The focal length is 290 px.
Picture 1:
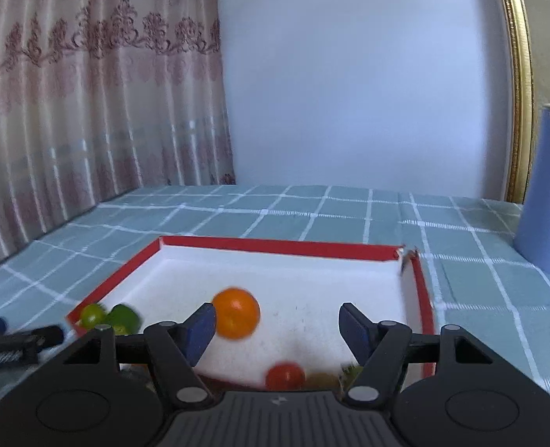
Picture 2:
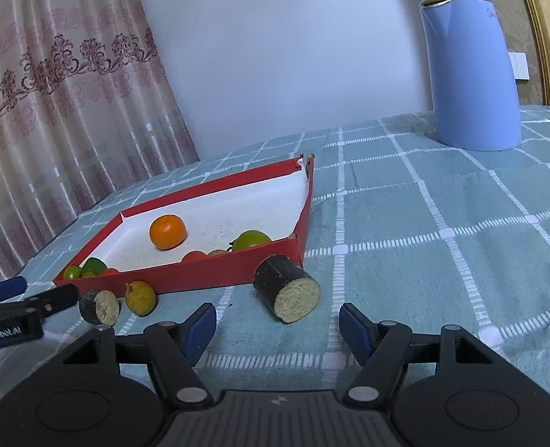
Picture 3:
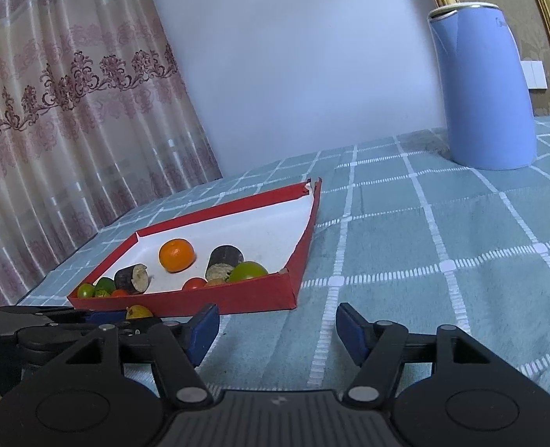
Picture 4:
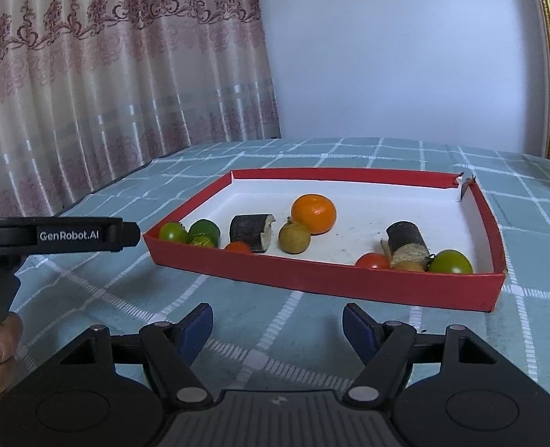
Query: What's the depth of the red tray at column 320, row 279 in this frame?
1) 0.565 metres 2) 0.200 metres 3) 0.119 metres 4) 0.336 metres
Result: 2
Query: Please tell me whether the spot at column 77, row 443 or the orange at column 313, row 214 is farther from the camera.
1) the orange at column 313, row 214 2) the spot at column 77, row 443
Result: 1
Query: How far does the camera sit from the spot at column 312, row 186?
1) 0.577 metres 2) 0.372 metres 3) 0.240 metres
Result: 2
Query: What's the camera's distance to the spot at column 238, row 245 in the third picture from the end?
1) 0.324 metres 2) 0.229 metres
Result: 2
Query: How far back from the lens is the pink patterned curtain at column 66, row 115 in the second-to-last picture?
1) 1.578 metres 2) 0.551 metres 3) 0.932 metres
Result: 3
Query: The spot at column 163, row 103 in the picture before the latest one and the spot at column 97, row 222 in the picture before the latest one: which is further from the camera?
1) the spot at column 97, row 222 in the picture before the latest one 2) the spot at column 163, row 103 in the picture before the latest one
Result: 2
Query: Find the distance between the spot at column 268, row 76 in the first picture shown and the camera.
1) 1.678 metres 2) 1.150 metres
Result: 2
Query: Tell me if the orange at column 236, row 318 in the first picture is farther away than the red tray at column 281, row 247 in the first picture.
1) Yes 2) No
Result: 2
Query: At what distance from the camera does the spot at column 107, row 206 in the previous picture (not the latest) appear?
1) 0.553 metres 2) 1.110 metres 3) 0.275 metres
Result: 2
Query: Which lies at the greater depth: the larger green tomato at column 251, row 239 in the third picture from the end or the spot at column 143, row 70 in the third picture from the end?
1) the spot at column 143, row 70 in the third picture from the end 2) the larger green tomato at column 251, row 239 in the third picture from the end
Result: 1
